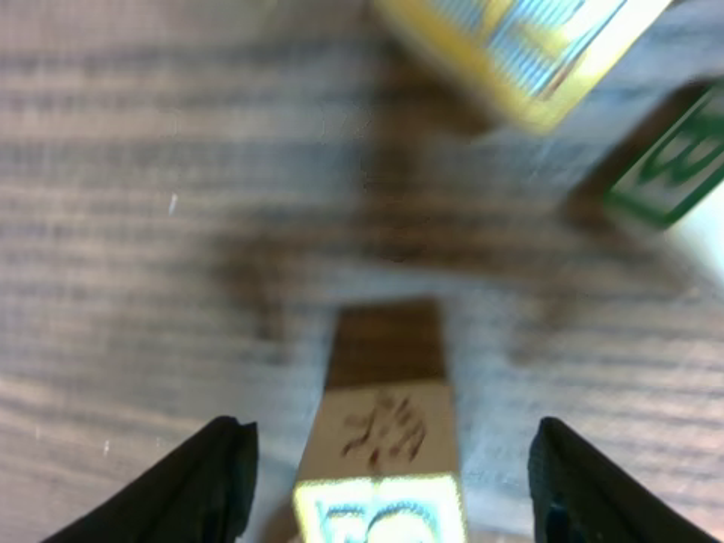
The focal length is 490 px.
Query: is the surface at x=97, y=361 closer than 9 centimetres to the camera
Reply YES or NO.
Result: NO.
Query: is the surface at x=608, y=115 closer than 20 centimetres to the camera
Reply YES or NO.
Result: YES.
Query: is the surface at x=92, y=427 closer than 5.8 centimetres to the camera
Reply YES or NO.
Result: NO.
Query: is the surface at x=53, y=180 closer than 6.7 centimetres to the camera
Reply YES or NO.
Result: NO.
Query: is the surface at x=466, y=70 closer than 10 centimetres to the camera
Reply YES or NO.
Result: YES.
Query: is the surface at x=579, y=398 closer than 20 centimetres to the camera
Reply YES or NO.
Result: YES.
